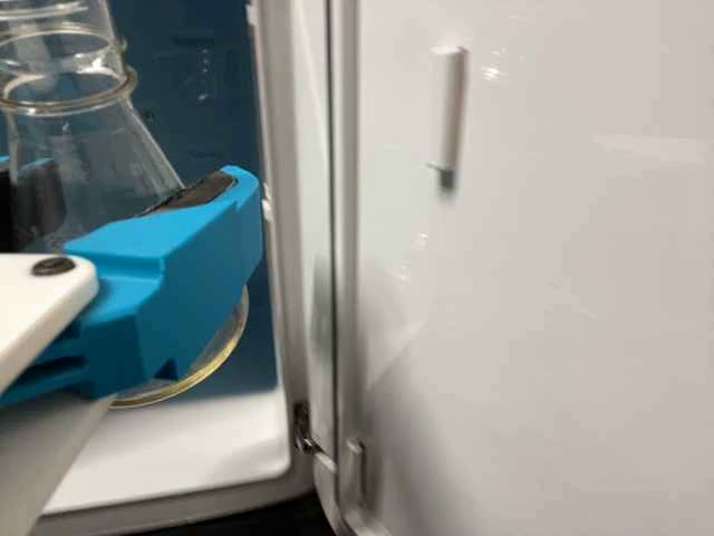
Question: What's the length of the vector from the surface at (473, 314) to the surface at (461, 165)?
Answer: About 4.8 cm

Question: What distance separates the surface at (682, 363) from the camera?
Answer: About 10.9 cm

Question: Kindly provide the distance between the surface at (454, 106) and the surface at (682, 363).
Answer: About 8.8 cm

